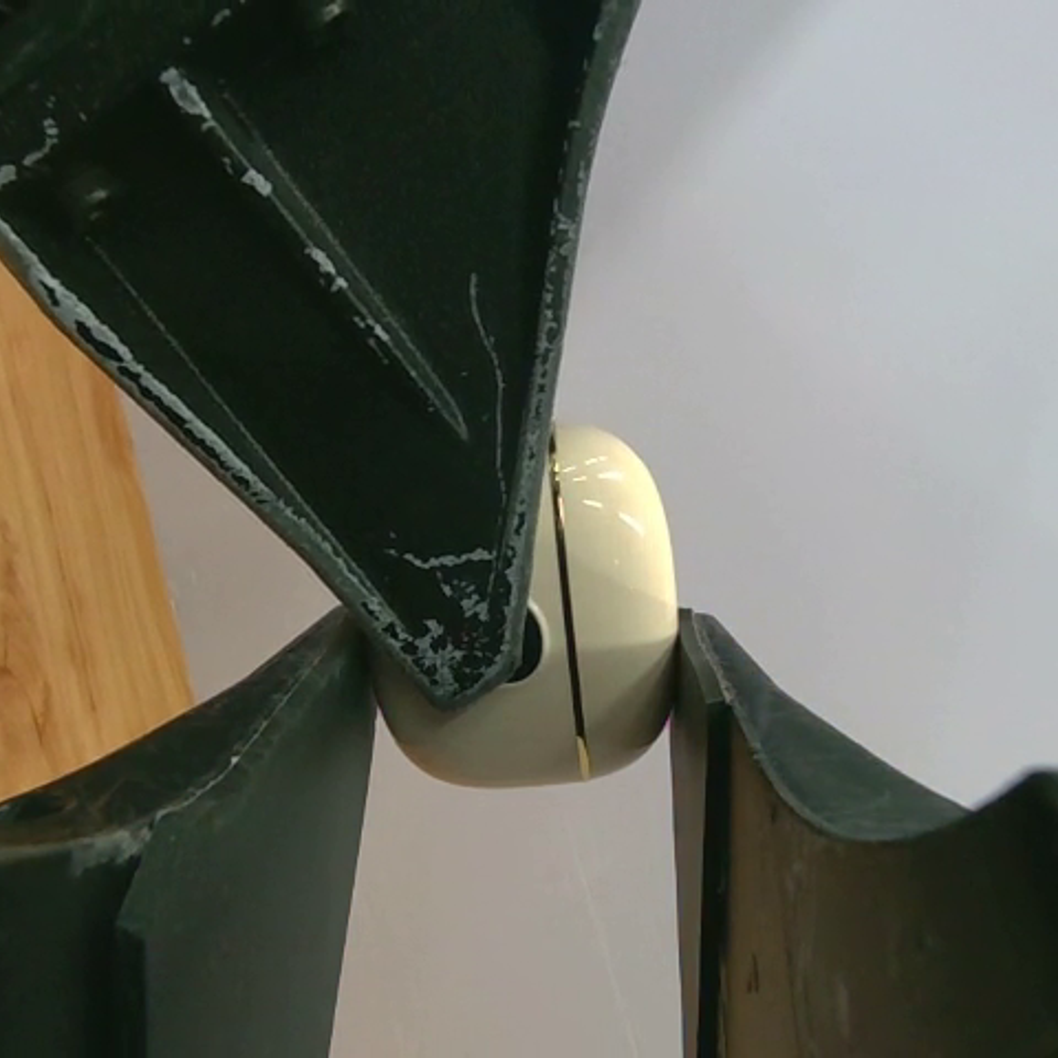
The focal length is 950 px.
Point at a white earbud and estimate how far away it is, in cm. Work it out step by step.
Position in the image: (565, 726)
Opposite edges: (456, 780), (662, 508)
Span in pixels = √((662 − 456)² + (780 − 508)²) = 341 px
Physical span ≈ 4.7 cm
Distance = focal length × physical span / span in pixels = 950 × 4.7 / 341 = 13.1 cm
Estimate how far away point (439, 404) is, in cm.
10.7
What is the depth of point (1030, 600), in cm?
53.1
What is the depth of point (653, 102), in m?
0.59
